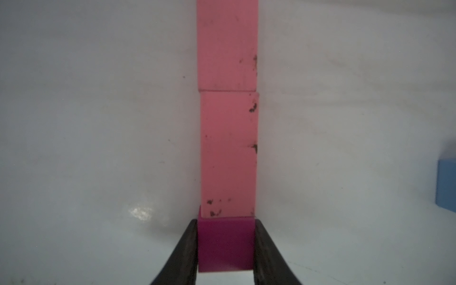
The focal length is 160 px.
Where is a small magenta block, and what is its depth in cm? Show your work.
Position in the image: (225, 243)
Endpoints: (226, 217), (227, 271)
Size in the image = sqrt((227 - 226)**2 + (271 - 217)**2) = 54 px
Actual size ~ 2.7 cm
Depth = focal length * actual size / size in the image = 160 * 2.7 / 54 = 8.0 cm
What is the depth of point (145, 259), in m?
0.097
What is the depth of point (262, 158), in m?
0.096
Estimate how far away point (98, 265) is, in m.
0.095
